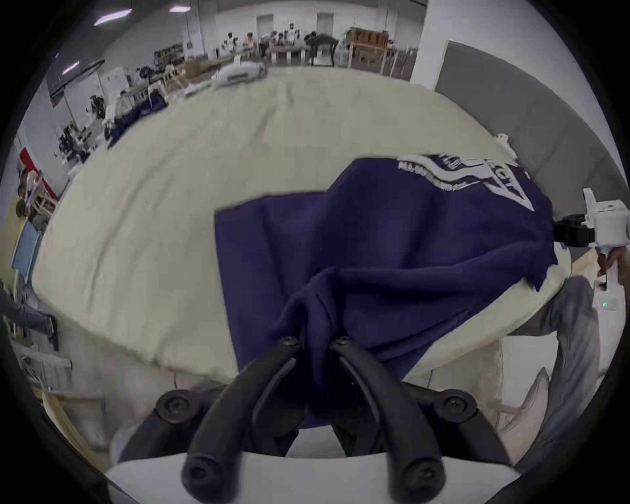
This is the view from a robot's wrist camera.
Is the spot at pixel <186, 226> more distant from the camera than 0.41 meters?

no

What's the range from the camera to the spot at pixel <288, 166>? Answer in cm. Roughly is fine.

19

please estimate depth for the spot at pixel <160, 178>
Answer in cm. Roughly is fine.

19

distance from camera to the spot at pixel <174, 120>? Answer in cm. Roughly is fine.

28

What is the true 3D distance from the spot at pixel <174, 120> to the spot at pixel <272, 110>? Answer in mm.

268

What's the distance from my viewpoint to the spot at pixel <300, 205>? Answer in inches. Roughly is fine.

6

